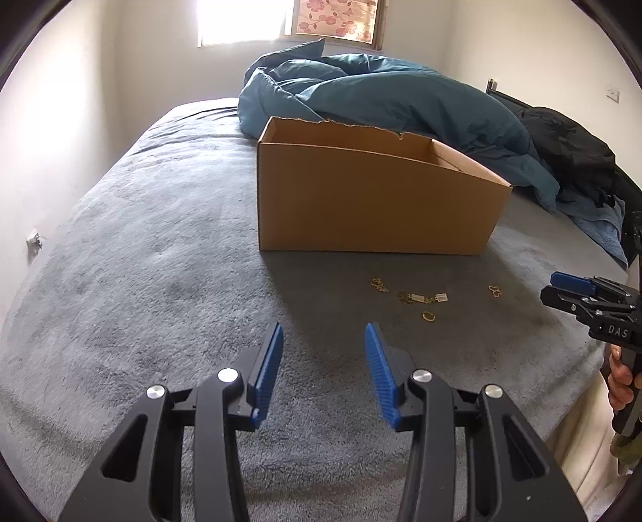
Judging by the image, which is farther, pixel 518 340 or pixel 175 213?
pixel 175 213

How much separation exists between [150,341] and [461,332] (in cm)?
25.9

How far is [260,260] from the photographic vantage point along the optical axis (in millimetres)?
234

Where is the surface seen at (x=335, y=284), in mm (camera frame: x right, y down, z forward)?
(13, 11, 225)

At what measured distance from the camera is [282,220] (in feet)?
0.741

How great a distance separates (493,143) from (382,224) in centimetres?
72.3

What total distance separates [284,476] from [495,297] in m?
0.272

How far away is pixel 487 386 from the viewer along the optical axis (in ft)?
0.216

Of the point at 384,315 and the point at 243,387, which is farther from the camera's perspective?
the point at 384,315

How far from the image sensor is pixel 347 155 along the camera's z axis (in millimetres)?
187

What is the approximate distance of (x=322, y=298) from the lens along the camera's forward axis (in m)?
0.208

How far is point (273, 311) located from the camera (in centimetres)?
19.0

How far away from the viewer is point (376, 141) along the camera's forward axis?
374mm

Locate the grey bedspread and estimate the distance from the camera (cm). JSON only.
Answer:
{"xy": [153, 281], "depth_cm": 19.0}

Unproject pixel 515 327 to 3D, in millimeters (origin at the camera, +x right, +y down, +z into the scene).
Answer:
(207, 60, 201)

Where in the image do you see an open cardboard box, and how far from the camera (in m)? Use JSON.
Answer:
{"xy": [373, 201], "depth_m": 0.221}

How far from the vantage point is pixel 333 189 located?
0.209 meters

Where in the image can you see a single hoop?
[428, 316]

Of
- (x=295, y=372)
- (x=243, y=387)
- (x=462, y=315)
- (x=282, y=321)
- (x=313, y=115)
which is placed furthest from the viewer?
(x=313, y=115)

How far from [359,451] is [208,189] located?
14.47 inches
